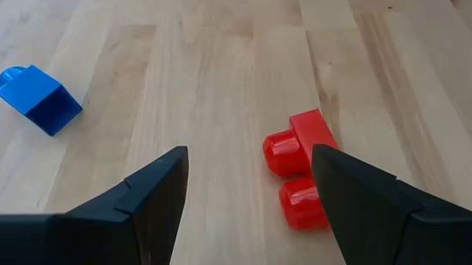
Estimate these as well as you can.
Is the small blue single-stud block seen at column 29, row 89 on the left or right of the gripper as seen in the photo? left
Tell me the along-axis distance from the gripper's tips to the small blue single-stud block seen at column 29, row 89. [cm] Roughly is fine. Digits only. 9
